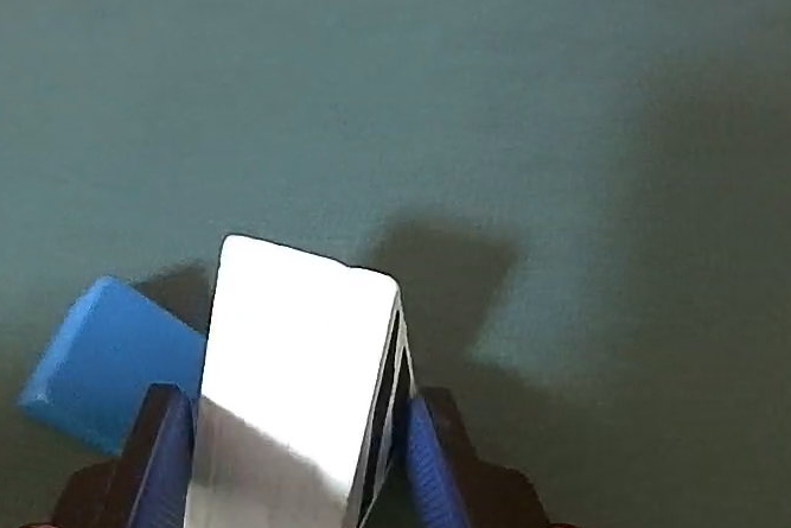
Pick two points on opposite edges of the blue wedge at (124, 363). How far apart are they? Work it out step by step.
Physical size ~ 3.1 cm
Edges: (78, 440), (159, 305)
Size in pixels = sqrt((159 - 78)**2 + (440 - 305)**2) = 157 px
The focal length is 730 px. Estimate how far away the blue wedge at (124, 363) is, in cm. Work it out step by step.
Depth = focal length * physical size / size in pixels = 730 * 3.1 / 157 = 14.4 cm
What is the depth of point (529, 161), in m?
0.165
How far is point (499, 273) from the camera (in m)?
0.147
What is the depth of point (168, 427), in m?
0.105
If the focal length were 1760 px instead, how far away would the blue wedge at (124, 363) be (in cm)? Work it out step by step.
Depth = focal length * physical size / size in pixels = 1760 * 3.1 / 157 = 34.8 cm
